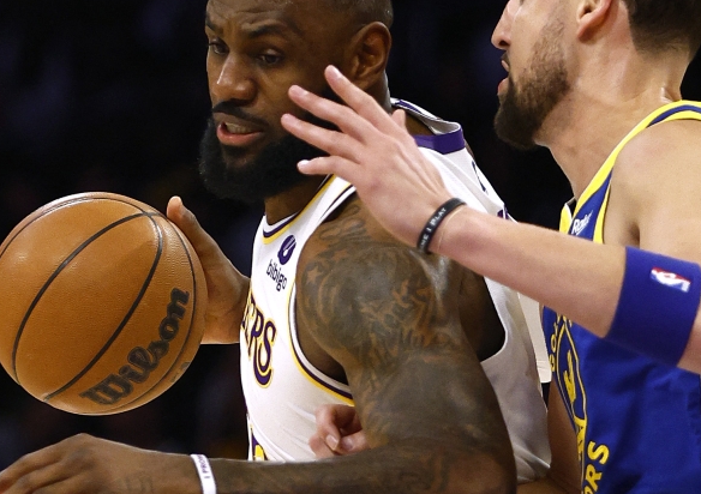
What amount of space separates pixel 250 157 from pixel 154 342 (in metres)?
0.45

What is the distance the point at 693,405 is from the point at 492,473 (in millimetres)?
374

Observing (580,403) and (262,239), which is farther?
(262,239)

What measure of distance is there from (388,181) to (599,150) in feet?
3.24

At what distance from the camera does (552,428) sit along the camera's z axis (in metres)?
6.34

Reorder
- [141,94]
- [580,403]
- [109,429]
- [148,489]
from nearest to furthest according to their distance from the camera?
[148,489]
[580,403]
[109,429]
[141,94]

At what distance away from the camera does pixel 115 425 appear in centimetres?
1422

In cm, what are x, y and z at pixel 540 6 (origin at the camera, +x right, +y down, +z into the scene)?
(40, -50, 598)

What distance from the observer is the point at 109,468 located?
4523mm

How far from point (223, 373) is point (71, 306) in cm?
831

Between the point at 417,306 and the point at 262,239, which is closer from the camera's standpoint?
the point at 417,306

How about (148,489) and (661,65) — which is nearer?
(148,489)

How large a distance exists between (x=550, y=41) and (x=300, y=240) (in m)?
0.67

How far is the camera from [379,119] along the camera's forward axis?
16.9 feet

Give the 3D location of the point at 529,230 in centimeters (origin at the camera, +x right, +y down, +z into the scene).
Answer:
(29, -3, 470)

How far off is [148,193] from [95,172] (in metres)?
0.50

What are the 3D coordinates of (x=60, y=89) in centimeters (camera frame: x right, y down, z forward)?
(-178, -97, 1765)

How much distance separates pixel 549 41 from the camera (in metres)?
5.93

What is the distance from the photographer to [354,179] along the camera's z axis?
5.01 metres

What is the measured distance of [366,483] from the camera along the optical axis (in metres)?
4.83

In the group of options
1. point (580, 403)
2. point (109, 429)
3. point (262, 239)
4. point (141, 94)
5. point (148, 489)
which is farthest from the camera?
point (141, 94)

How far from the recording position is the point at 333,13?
607cm

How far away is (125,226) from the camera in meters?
6.33
